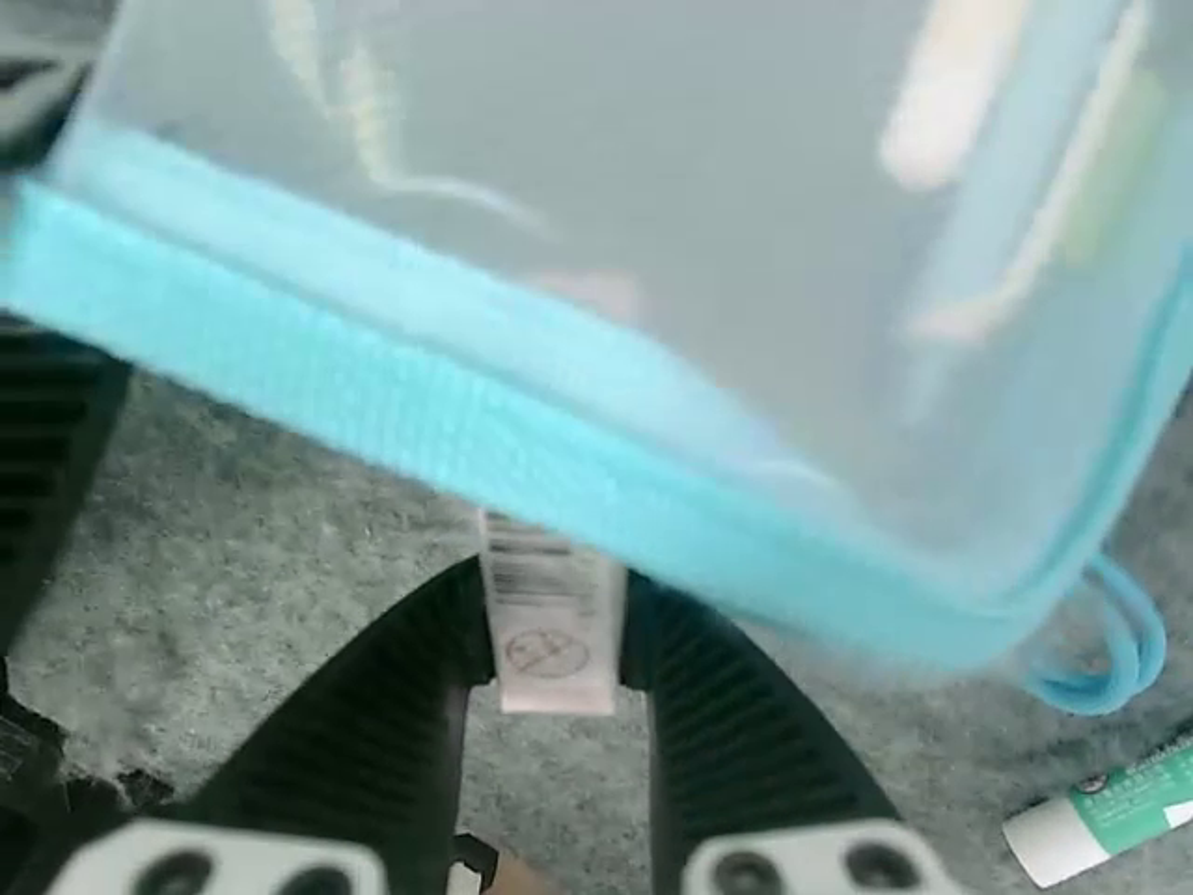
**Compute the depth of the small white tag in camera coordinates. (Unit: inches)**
4.5

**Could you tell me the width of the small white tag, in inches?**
0.7

